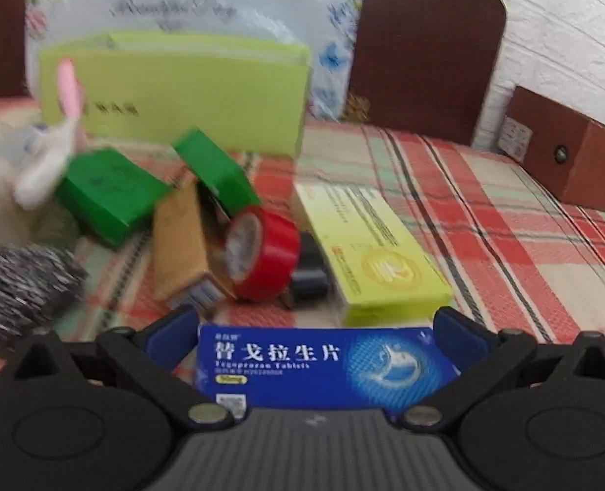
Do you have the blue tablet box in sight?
Yes
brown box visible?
Yes
